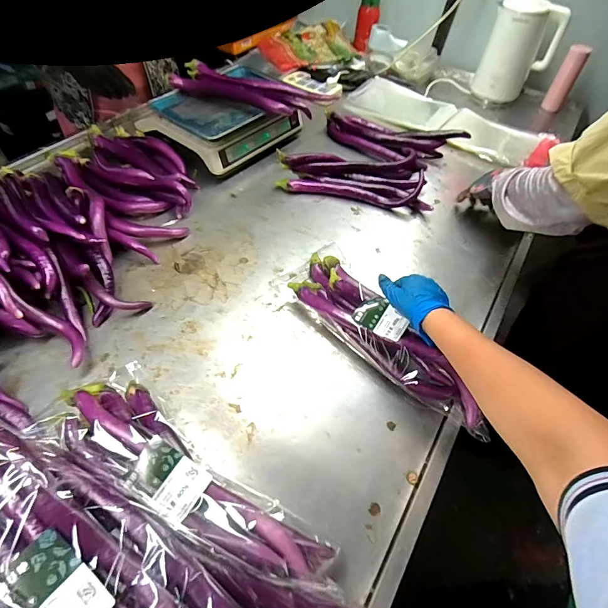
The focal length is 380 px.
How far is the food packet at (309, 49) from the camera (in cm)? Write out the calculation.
Endpoints: (260, 52), (348, 40)
Real span ≈ 31.6 cm
Apparent span = √((348 − 260)² + (52 − 40)²) = 89 px
Distance = focal length × real span ÷ apparent span = 380 × 31.6 ÷ 89 = 134.9 cm
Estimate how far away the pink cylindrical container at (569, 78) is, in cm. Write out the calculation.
Endpoints: (583, 44), (547, 112)
Real span ≈ 23.1 cm
Apparent span = √((583 − 547)² + (112 − 44)²) = 77 px
Distance = focal length × real span ÷ apparent span = 380 × 23.1 ÷ 77 = 114.0 cm
